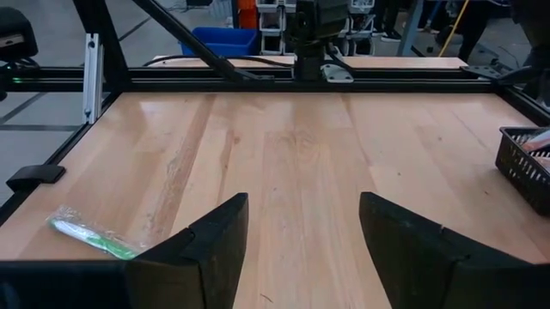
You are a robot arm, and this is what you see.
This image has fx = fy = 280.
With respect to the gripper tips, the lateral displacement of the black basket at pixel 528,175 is 10.9 inches to the right.
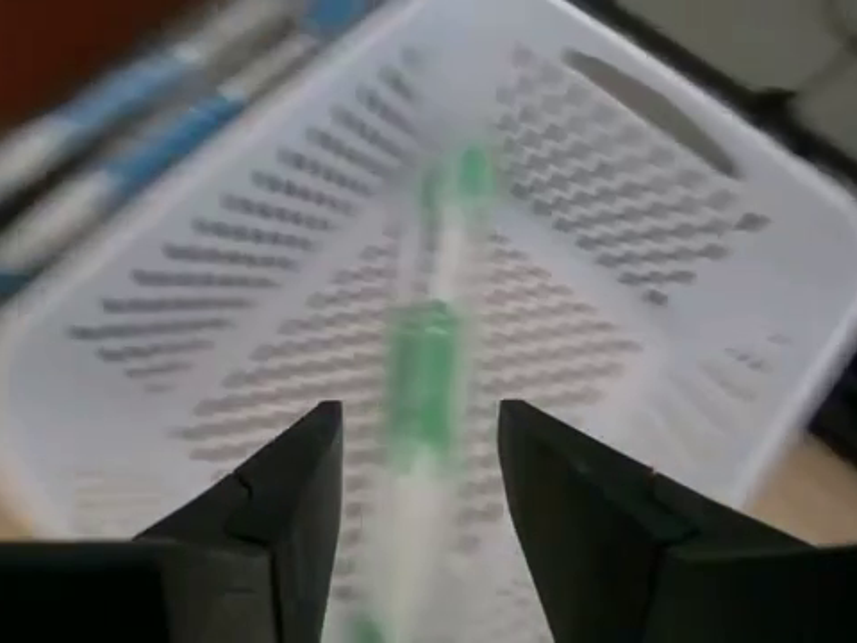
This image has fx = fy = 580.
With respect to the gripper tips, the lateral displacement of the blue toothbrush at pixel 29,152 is 5.4 inches to the left.
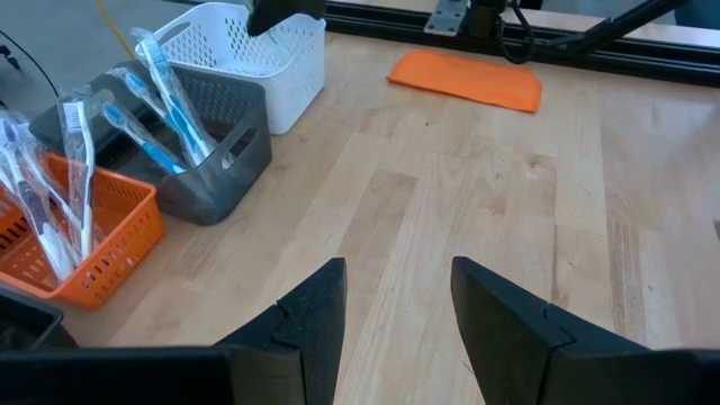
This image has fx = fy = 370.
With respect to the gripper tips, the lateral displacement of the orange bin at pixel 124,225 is 8.1 inches to the left.
